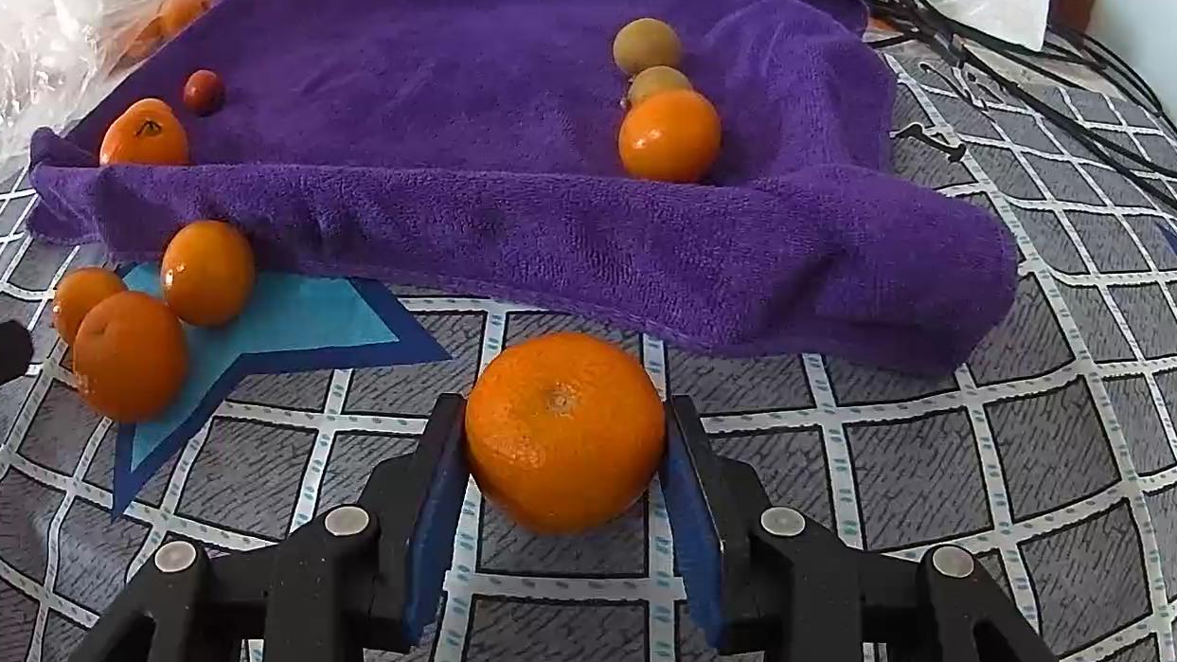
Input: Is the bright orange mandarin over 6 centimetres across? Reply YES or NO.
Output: NO
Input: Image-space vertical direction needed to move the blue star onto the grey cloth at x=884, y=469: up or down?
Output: down
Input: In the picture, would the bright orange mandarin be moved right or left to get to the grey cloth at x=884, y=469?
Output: right
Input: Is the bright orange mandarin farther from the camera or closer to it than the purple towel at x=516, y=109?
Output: closer
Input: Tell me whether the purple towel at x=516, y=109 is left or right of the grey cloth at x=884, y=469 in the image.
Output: left
